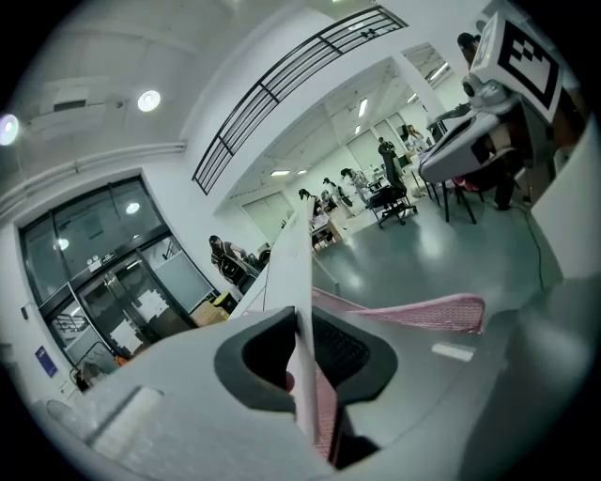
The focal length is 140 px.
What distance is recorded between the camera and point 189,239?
2850 mm

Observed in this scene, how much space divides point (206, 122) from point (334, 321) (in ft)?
15.259

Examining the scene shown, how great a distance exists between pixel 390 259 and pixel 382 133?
7038mm

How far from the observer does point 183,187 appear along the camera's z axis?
311.2cm

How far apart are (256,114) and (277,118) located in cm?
62.9

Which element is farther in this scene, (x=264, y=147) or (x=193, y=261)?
(x=193, y=261)

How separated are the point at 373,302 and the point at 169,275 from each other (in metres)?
3.737

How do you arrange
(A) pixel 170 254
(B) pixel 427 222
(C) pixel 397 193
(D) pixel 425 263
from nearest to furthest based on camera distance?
(D) pixel 425 263
(B) pixel 427 222
(C) pixel 397 193
(A) pixel 170 254

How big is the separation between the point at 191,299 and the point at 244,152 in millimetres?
3392

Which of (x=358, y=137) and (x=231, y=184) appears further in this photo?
(x=358, y=137)

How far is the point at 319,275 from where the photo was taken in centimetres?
217.7

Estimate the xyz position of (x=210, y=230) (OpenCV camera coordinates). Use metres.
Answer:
(-2.345, -0.211, 3.380)

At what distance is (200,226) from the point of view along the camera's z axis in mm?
3182

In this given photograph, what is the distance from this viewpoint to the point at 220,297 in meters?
2.833

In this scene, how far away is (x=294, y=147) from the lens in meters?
3.457

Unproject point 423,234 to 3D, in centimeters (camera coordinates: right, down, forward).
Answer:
(145.1, -4.9, 134.1)

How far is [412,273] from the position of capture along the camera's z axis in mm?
1060

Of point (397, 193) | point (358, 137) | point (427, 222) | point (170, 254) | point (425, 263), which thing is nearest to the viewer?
point (425, 263)

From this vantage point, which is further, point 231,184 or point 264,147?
point 231,184

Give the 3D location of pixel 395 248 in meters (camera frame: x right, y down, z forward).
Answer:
(1.166, 0.120, 1.523)

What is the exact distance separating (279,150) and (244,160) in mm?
943

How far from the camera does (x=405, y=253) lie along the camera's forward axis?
134.1cm

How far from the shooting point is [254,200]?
5248mm
